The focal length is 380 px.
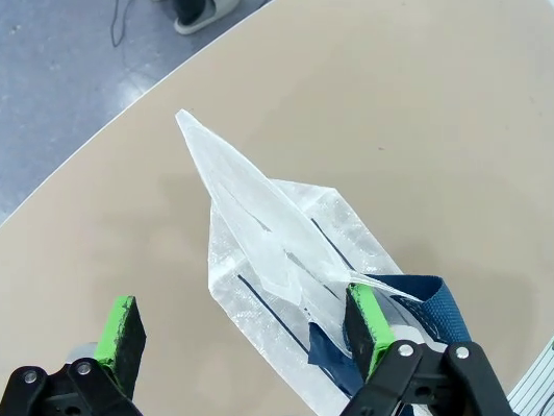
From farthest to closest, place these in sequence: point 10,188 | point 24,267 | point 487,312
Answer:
point 10,188 → point 487,312 → point 24,267

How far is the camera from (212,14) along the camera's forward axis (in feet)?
3.942

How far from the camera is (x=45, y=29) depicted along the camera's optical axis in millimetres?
1179

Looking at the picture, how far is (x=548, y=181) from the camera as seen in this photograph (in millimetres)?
428

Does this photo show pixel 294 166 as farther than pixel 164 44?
No

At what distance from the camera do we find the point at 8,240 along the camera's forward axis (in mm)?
336

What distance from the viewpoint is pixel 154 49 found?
1.229 meters

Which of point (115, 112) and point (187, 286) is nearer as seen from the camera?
point (187, 286)

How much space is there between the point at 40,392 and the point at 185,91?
0.339 metres

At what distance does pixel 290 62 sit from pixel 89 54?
1.153m

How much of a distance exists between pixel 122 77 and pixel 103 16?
29.5cm

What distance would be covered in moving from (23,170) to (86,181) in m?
1.084

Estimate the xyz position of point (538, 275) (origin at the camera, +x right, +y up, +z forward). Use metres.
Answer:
(0.354, -0.093, 0.419)

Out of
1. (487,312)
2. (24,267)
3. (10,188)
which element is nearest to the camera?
(24,267)

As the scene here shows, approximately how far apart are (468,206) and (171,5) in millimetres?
1292

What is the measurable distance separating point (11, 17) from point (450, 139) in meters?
1.678

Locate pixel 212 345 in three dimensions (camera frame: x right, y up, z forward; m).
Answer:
(-0.064, -0.140, 0.362)

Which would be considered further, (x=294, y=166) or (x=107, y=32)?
(x=107, y=32)

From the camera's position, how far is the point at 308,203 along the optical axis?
14.90 inches

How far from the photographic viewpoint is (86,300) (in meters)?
0.347

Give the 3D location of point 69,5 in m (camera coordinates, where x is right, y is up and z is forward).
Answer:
(-0.827, 0.808, 1.197)

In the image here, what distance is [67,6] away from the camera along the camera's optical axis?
1195mm

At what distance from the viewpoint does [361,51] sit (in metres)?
0.399
